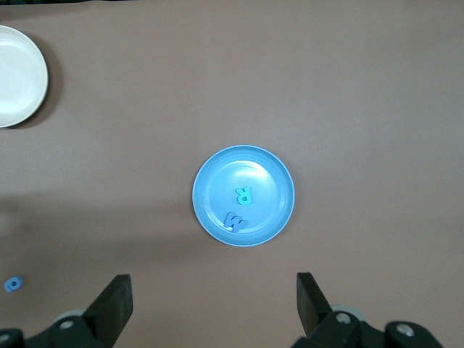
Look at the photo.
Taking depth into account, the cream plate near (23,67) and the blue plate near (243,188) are 507 mm apart.
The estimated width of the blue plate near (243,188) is 199 mm.
